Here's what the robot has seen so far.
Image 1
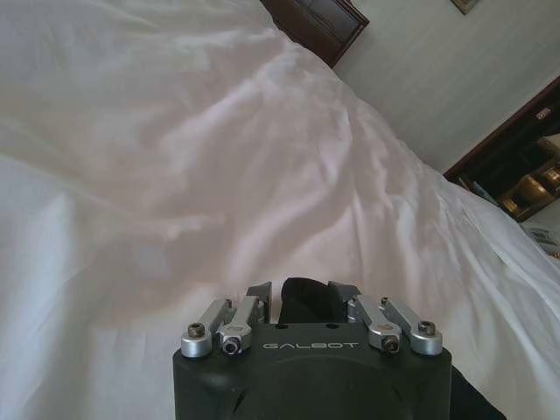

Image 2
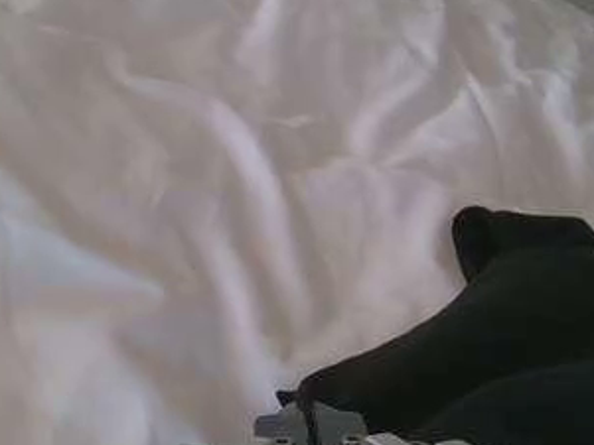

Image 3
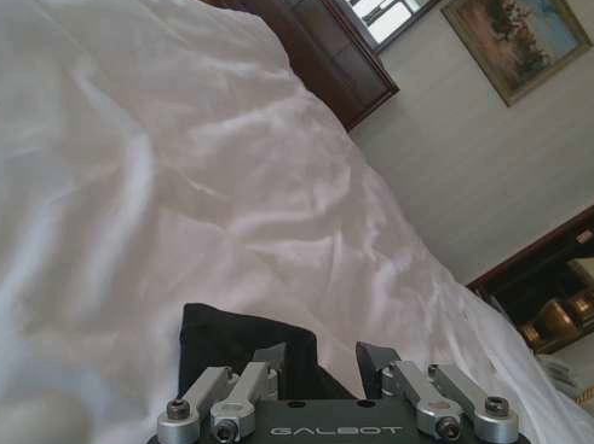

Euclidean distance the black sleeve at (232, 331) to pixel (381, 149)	327 cm.
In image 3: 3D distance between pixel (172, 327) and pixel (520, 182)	356 cm.
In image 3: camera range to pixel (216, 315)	29 cm.
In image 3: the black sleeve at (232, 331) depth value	29 cm.
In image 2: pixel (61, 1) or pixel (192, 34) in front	Pixel (61, 1).
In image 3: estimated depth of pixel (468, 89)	325 cm.
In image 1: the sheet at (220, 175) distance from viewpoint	31 cm.
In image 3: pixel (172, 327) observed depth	27 cm.
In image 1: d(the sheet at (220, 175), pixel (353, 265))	15 cm.
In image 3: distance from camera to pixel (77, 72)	35 cm.
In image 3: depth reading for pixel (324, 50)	284 cm.
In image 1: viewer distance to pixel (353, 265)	33 cm.
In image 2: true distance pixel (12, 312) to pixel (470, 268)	25 cm.
